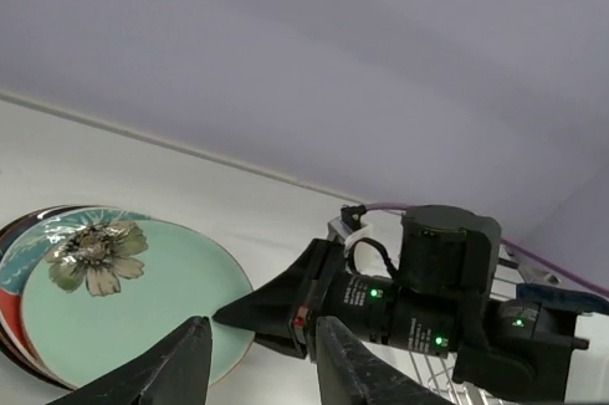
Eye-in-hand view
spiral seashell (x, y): no spiral seashell visible
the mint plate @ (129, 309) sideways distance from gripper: 5 in left
